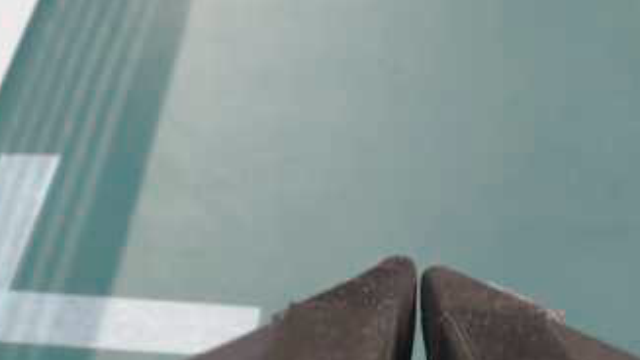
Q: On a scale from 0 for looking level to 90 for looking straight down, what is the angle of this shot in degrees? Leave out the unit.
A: 43
